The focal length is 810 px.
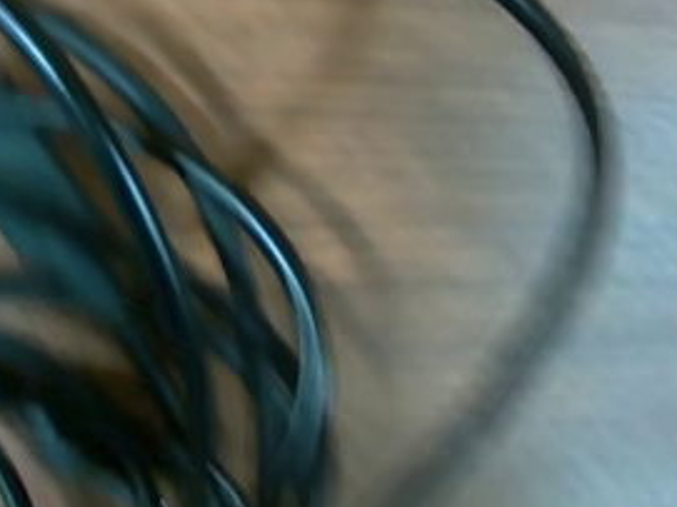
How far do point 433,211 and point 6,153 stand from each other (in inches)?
2.52

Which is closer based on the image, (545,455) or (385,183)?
(385,183)

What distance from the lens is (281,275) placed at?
0.125m

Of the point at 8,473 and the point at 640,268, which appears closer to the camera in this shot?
the point at 8,473

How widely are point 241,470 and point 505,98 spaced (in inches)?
2.88

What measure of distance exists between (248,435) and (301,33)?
0.063 meters

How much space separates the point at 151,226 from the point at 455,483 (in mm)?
72

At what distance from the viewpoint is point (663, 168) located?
0.139 meters

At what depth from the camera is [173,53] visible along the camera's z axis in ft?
0.369

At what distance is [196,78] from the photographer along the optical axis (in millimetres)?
114

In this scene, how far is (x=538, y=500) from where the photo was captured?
0.151m

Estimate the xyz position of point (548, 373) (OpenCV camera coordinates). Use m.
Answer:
(0.037, 0.021, 0.144)

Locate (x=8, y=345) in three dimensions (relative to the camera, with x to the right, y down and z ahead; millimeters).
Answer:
(-48, 13, 115)

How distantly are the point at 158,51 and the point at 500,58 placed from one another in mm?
52

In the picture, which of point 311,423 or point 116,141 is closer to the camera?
point 116,141

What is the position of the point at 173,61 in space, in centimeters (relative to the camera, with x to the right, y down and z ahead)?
(-2.3, -2.7, 11.3)

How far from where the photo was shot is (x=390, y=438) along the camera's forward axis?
138mm

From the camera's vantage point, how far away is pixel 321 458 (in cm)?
13.5

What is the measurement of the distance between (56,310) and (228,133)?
0.118 ft

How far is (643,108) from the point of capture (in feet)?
0.443

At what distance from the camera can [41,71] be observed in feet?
0.348
